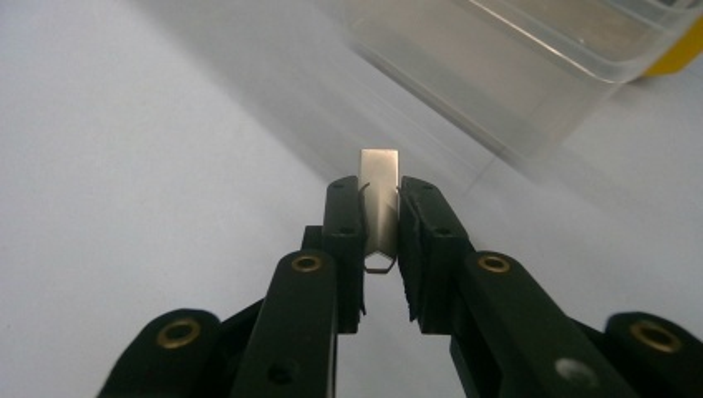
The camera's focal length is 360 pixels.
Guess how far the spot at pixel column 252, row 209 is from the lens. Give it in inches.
Estimated at 6.8 inches.
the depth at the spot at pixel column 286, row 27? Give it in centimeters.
21.5 centimeters, roughly.
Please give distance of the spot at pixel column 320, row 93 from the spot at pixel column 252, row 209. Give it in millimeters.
Around 73 millimeters, point to point.
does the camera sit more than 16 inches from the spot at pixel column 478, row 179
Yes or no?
no
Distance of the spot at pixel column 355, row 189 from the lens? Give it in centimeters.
About 10.5 centimeters.
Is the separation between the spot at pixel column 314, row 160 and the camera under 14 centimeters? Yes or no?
no
